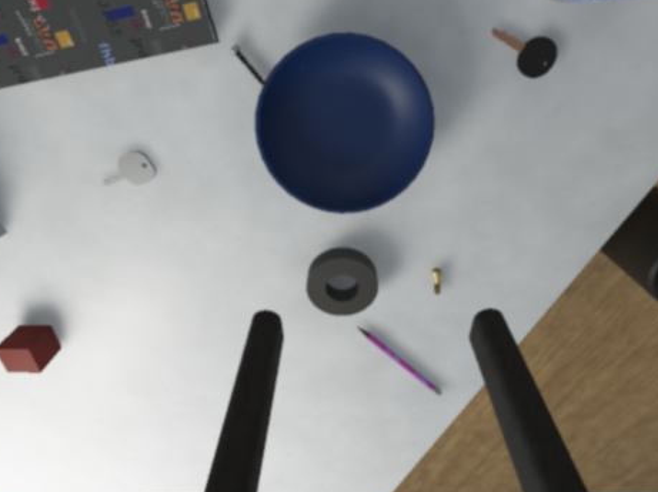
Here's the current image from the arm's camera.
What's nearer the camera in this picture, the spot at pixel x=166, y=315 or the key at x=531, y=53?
The key at x=531, y=53 is in front.
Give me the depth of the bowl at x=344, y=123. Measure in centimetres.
Roughly 29.3 centimetres.
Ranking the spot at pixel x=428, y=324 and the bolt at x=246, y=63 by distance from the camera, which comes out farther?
The more distant is the spot at pixel x=428, y=324.
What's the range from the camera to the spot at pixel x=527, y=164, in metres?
About 0.310 metres.
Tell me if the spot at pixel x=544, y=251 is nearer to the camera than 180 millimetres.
No.
